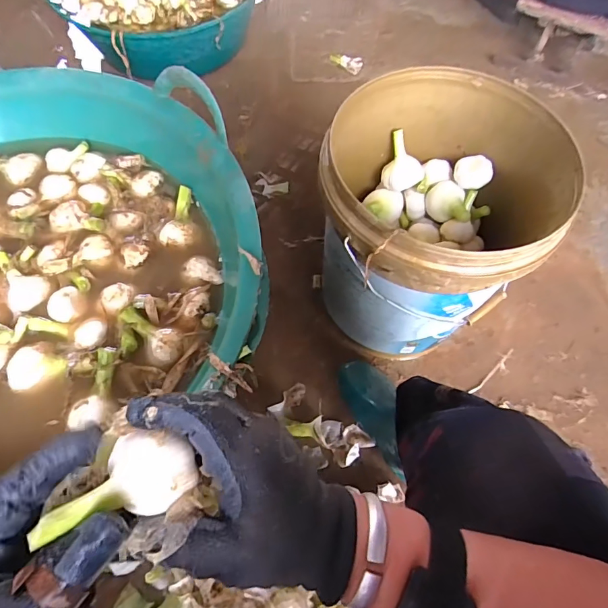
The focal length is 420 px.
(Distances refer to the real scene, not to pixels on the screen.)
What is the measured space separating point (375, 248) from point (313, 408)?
0.38 meters

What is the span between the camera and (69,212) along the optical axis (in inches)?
21.24

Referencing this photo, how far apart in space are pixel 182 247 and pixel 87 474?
34.0 centimetres

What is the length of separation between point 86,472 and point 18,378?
0.926 ft

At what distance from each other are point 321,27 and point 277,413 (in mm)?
1239

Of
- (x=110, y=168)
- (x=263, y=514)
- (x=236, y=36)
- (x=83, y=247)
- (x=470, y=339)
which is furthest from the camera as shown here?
(x=236, y=36)

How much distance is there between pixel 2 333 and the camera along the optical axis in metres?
0.47

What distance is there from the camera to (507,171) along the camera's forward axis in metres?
0.66

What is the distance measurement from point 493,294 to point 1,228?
702mm

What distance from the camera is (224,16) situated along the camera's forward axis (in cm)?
100.1

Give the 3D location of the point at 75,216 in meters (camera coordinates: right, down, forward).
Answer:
(-0.292, -0.112, 0.538)

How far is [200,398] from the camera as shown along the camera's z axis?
0.23 metres

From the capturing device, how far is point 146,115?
0.55m

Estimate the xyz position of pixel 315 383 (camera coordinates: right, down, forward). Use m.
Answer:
(0.022, 0.149, 0.787)

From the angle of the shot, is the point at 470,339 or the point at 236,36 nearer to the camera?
the point at 470,339

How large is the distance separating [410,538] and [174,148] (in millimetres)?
518

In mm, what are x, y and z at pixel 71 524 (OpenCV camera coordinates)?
(-108, 102, 195)

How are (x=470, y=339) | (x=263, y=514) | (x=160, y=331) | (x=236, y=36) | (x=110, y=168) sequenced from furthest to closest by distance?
(x=236, y=36) → (x=470, y=339) → (x=110, y=168) → (x=160, y=331) → (x=263, y=514)

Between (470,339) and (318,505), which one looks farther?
(470,339)

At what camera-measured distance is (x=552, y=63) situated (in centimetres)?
143.6

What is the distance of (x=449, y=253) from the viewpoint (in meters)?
0.45

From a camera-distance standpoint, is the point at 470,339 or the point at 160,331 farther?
the point at 470,339

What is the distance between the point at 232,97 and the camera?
1.09 m
